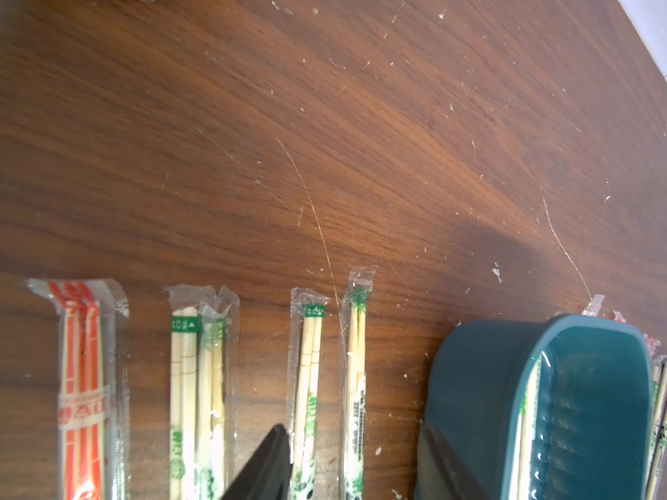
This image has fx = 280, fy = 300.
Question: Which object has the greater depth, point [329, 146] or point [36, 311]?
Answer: point [329, 146]

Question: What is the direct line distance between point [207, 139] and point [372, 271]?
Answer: ~10.0 centimeters

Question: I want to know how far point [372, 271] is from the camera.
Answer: ~16.0 centimeters

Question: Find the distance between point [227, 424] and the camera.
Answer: ~12.4 centimeters

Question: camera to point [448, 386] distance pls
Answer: ~15.5 centimeters

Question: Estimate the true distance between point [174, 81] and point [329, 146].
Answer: ~7.0 centimeters

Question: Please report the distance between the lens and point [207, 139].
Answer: ~12.9 centimeters

